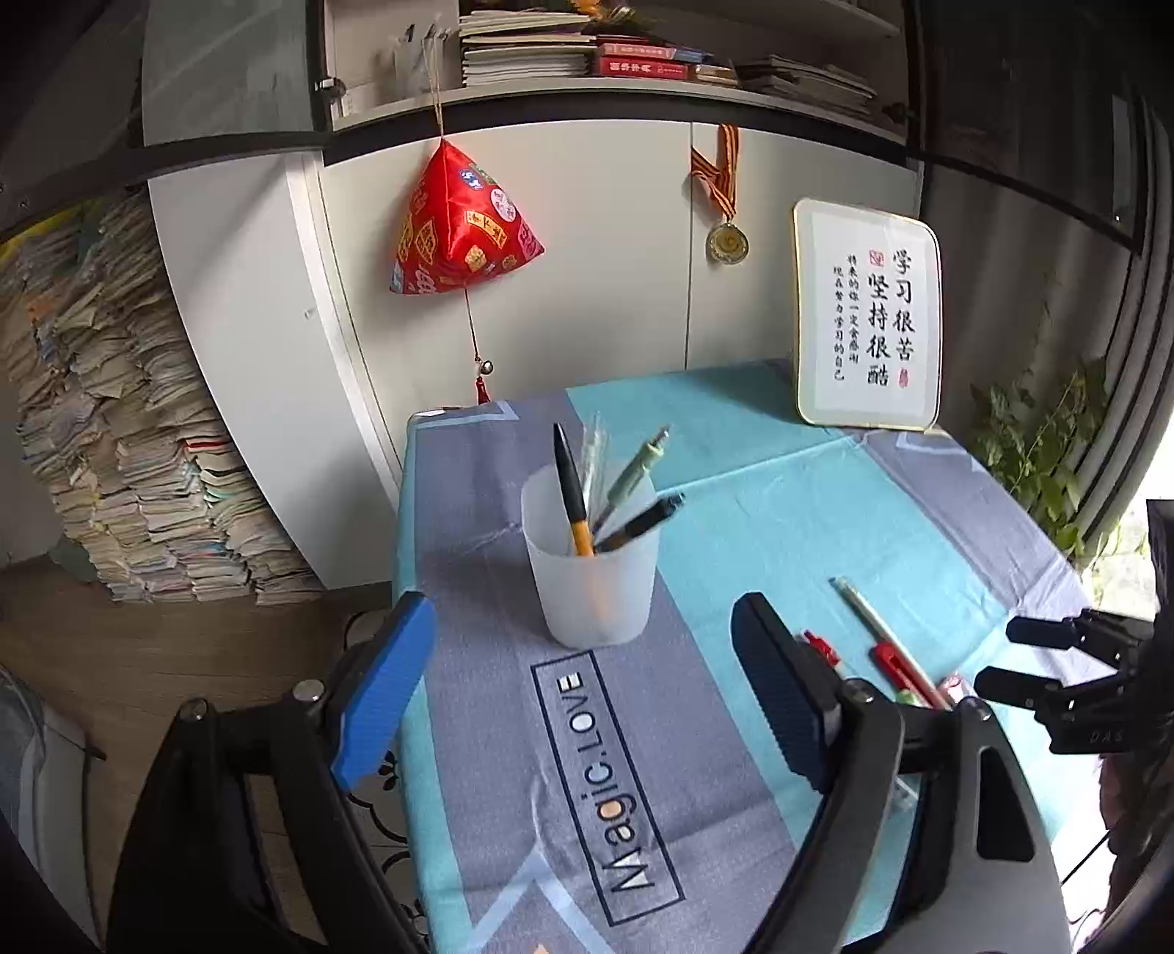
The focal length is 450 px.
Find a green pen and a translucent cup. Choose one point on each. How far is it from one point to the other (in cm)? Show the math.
Green pen: at (650, 452), depth: about 22.3 cm
Translucent cup: at (596, 601), depth: about 22.4 cm
Offset across the image: about 8.0 cm
Depth offset = 22.4 - 22.3 = 0.1 cm
Distance = sqrt(offset across the image^2 + depth offset^2) = sqrt(8.0^2 + 0.1^2) = 8.0 cm
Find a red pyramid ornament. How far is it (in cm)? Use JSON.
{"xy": [462, 233], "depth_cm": 39.8}
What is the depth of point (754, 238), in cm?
61.8
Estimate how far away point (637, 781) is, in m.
0.20
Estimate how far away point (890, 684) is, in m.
0.22
